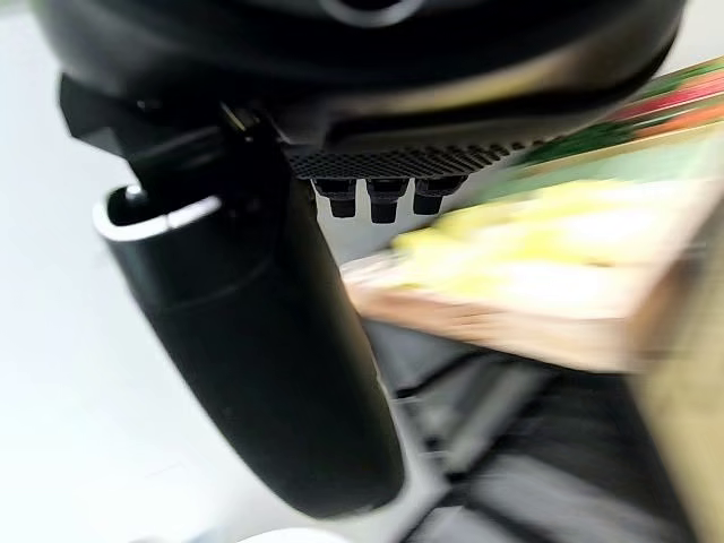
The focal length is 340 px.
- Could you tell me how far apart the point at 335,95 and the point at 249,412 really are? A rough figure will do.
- Around 6 centimetres, point to point.
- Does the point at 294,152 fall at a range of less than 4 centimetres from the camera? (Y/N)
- N
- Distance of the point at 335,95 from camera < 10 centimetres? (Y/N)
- Y
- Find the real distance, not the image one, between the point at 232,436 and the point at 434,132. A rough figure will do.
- I get 7 centimetres.
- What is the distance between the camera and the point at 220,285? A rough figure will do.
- Maybe 6 centimetres.
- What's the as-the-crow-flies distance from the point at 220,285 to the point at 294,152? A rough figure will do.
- Around 3 centimetres, point to point.
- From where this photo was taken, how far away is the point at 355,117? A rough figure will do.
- Its depth is about 6 centimetres.
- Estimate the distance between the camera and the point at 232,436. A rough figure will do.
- I'd estimate 7 centimetres.
